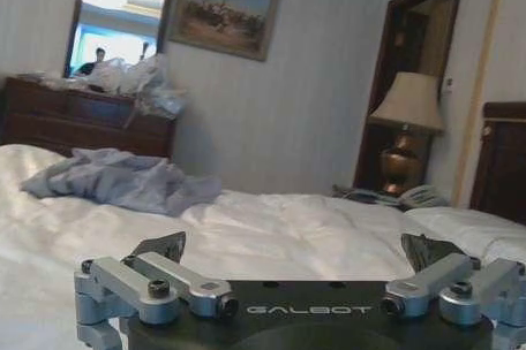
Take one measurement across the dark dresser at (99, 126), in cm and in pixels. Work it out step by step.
Actual size ≈ 113.0 cm
Edges: (6, 110), (172, 139)
Size in the image = sqrt((172 - 6)^2 + (139 - 110)^2) = 169 px
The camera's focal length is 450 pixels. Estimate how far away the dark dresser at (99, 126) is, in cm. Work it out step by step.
Distance from the camera = focal length * actual size / size in the image = 450 * 113.0 / 169 = 300.9 cm
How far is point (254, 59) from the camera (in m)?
3.80
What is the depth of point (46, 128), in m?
3.10
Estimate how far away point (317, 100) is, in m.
3.91
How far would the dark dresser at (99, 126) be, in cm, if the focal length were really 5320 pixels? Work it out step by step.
Distance from the camera = focal length * actual size / size in the image = 5320 * 113.0 / 169 = 3557.2 cm
